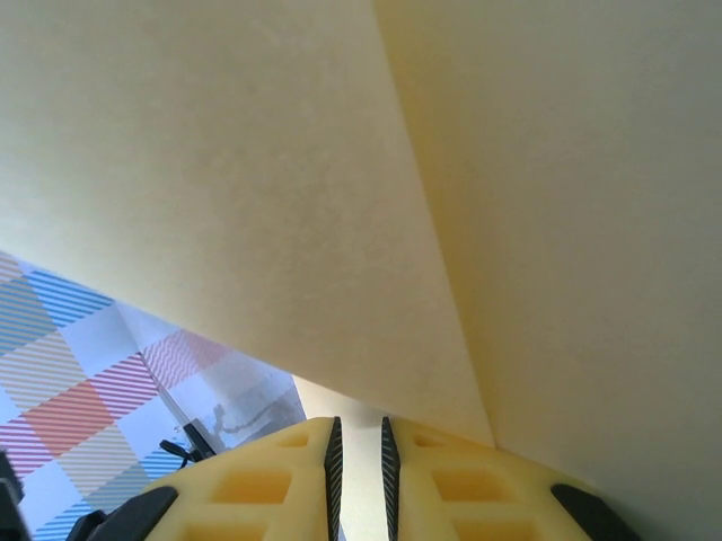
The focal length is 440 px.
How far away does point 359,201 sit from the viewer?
62 millimetres

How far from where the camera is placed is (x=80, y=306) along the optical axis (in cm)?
62.3

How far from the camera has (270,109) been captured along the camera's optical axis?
58 millimetres

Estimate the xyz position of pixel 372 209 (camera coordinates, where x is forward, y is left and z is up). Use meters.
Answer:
(0.062, -0.002, 0.009)

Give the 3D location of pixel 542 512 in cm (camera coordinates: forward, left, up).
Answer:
(5.6, -2.4, -3.1)

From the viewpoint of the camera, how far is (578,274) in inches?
1.81

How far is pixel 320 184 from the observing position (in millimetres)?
62

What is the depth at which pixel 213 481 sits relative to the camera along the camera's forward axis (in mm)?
65

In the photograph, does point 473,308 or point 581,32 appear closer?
point 581,32

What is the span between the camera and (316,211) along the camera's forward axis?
64 mm

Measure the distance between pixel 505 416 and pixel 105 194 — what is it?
0.230 ft

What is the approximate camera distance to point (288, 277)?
0.227 ft

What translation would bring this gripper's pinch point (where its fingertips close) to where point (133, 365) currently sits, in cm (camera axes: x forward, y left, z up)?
(59.2, 34.6, -11.1)

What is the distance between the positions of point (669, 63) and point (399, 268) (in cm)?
3.9

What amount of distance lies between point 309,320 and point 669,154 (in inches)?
2.07

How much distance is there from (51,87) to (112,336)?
68.8cm

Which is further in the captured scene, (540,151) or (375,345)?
(375,345)

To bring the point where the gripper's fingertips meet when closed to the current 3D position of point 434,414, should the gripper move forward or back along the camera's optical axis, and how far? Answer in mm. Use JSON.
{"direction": "back", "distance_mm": 17}

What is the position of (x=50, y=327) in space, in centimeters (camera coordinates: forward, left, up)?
(60.5, 42.1, -7.6)

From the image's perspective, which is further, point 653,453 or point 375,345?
point 375,345

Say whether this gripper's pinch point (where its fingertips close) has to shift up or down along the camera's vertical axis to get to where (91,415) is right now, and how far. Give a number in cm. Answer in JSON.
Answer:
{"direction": "down", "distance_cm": 18.0}

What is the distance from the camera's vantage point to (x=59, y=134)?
0.065 m

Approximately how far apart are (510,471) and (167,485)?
51mm

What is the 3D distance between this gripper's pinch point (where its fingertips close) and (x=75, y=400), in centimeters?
70.1

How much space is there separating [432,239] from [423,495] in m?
0.035
